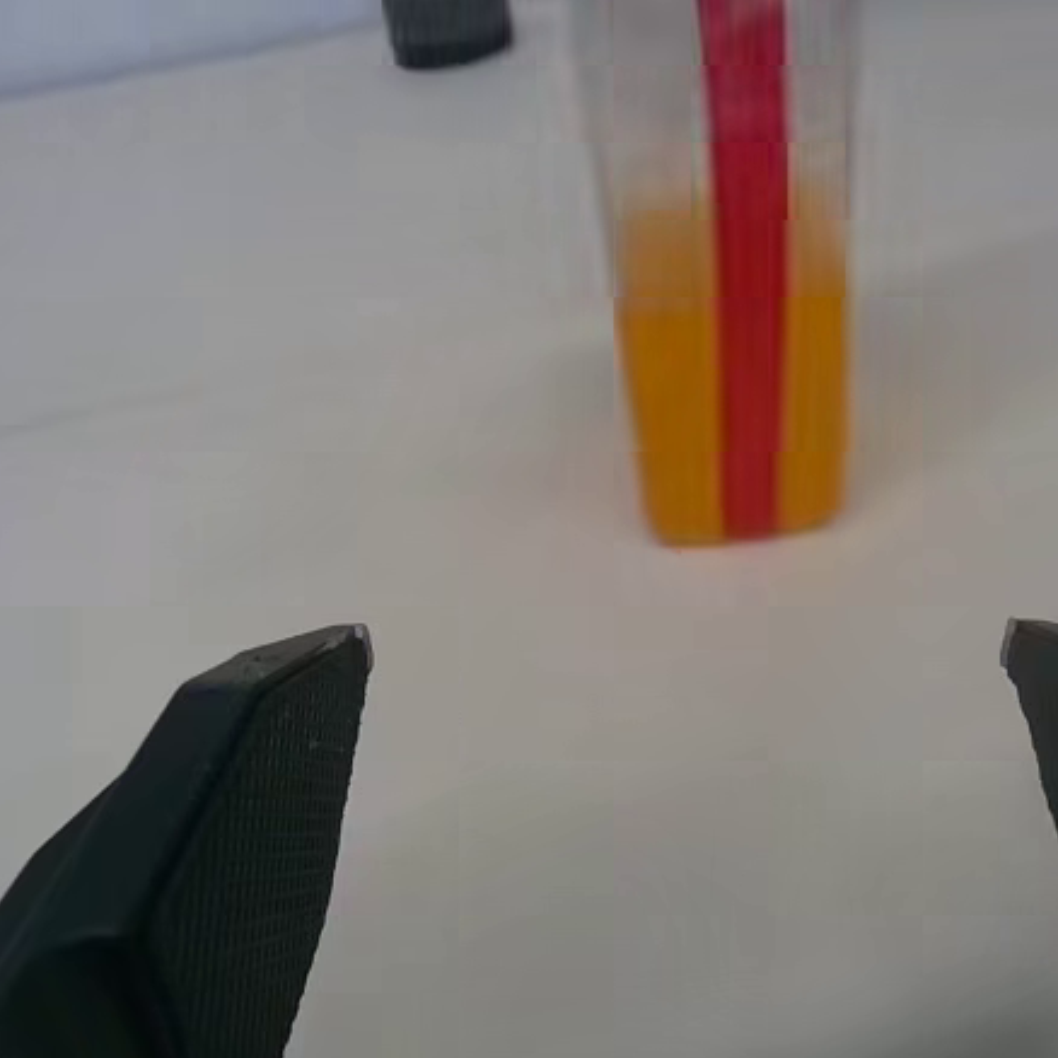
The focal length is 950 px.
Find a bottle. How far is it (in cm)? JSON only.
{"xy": [438, 25], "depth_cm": 45.3}
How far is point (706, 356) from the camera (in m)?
0.18
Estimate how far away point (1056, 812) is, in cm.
9.3
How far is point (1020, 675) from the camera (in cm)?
10.1
